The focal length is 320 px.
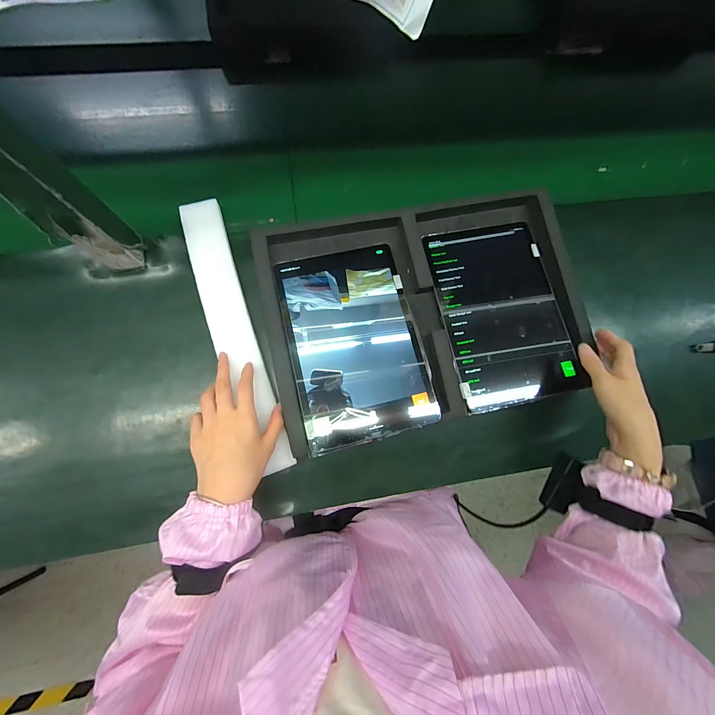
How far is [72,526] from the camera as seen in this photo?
1.242 ft

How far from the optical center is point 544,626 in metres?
0.22

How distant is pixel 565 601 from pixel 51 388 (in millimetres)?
586

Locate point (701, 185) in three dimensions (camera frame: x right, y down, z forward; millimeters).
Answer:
(575, -288, 529)

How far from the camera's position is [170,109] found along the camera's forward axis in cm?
49.4

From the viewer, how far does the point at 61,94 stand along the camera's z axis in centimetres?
44.4

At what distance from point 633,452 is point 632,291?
0.30 meters

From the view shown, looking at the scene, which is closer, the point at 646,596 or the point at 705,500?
the point at 646,596

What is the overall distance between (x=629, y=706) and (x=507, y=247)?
1.489 ft

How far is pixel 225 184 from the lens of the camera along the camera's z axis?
46.0 centimetres

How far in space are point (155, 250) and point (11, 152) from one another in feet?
0.57

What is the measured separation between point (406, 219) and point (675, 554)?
1120mm

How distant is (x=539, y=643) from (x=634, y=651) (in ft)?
0.18

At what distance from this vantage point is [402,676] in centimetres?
17.6

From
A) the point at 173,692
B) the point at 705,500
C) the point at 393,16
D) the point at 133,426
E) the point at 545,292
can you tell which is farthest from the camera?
the point at 705,500

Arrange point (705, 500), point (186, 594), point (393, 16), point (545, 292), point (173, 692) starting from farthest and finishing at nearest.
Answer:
point (705, 500) > point (545, 292) > point (186, 594) > point (393, 16) > point (173, 692)

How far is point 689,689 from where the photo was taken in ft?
0.56

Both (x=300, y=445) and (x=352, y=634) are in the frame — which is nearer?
(x=352, y=634)

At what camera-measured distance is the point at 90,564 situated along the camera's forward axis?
1.15 meters

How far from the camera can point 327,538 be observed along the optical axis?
369 millimetres

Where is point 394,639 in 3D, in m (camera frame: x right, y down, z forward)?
(0.023, 0.176, 0.198)

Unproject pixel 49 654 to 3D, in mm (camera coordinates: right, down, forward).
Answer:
(-1006, 971, 1034)

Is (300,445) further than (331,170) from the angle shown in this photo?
No
